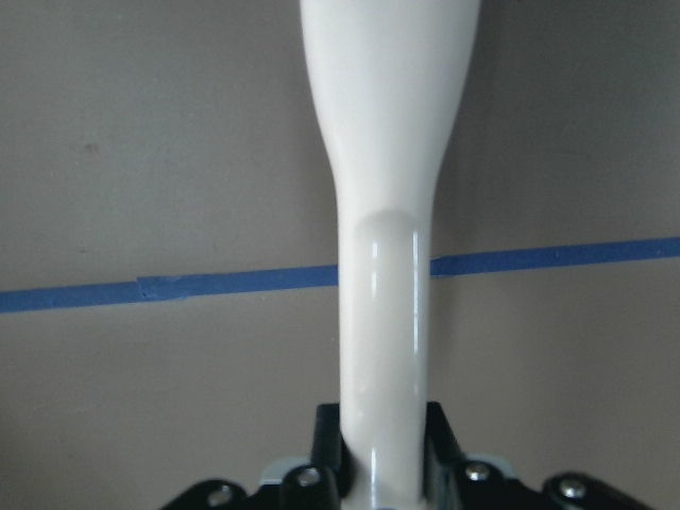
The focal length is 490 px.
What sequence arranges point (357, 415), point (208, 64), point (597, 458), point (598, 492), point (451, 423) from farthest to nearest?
point (597, 458)
point (451, 423)
point (208, 64)
point (357, 415)
point (598, 492)

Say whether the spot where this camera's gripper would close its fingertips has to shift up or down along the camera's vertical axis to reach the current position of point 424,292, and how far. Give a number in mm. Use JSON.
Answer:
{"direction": "up", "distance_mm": 50}

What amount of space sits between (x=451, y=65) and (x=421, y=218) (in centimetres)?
3.5

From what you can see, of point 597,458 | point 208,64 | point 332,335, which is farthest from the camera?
point 597,458

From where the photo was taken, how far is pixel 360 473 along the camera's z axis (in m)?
0.128

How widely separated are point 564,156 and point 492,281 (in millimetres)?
57

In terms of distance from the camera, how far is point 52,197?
17.3cm

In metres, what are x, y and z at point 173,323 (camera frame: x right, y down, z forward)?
(-0.071, 0.030, 0.202)

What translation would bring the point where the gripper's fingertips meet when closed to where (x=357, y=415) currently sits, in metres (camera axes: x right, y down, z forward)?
(-0.008, -0.017, -0.032)

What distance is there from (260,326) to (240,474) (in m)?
0.090

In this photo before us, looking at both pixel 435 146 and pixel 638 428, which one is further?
pixel 638 428

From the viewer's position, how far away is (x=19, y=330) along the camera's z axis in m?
0.196

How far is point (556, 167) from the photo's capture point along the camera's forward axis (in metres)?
0.188

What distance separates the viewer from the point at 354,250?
0.120 meters

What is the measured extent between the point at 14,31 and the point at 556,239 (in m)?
0.206

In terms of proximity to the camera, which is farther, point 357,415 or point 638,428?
point 638,428

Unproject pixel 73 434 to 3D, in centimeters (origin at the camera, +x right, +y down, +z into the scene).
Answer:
(-12.4, 8.3, 22.2)

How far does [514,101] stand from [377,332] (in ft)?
0.345

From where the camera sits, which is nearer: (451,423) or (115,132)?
(115,132)

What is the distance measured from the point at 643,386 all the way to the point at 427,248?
0.636ft

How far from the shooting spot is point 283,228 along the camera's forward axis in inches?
7.39

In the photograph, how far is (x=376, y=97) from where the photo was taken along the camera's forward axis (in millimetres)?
107

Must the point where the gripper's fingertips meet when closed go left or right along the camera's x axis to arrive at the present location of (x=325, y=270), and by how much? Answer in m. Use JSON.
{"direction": "left", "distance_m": 0.019}

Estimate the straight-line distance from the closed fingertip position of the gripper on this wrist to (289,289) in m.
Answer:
0.069

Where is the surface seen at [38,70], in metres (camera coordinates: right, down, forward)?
(-0.097, -0.057, 0.154)

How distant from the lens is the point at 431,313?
0.213 metres

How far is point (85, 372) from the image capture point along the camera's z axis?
8.19 inches
